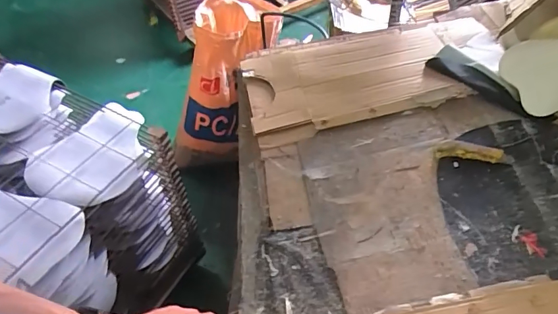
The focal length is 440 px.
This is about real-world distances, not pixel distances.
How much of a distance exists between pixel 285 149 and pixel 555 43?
606mm

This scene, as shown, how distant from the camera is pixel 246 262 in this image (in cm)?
78.9

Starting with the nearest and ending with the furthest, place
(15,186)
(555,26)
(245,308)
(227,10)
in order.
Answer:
(245,308)
(555,26)
(15,186)
(227,10)

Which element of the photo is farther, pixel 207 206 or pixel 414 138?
pixel 207 206

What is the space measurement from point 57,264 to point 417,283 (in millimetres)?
705

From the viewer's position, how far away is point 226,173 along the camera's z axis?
1812 millimetres

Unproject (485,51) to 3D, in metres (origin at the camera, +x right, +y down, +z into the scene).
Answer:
(0.488, -0.250, 0.983)

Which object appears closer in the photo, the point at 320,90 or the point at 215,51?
the point at 320,90

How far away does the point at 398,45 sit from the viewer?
3.387 feet

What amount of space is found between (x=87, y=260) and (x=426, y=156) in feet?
2.495

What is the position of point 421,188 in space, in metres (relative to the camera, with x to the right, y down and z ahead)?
(0.268, 0.058, 0.797)

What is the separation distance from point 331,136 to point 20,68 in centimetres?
98.2

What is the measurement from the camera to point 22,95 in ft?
3.946

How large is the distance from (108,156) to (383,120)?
0.644 m

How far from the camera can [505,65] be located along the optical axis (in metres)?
0.879

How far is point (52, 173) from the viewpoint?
1.038 metres

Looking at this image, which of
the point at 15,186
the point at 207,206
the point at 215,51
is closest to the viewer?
the point at 15,186

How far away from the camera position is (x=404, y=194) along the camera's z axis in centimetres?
79.2

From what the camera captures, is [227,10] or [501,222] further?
[227,10]

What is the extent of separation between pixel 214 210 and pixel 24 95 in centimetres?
83.5

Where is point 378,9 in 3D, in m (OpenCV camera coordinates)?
(0.468, -0.687, 1.982)

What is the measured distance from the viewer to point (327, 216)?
79.1 cm

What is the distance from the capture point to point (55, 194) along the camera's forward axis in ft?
3.350
